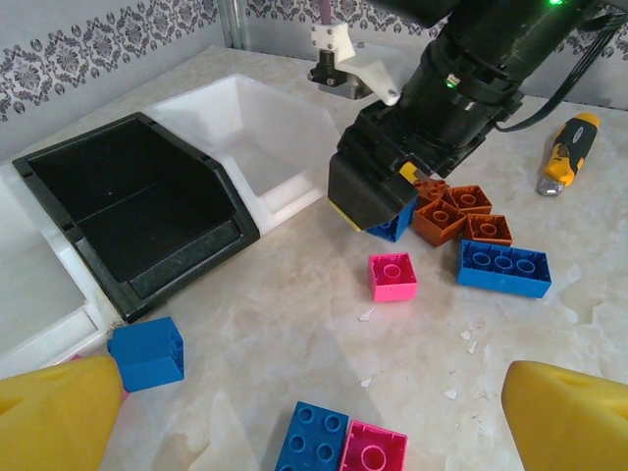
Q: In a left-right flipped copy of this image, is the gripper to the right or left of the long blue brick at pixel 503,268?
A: right
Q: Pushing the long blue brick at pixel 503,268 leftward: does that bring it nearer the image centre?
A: yes
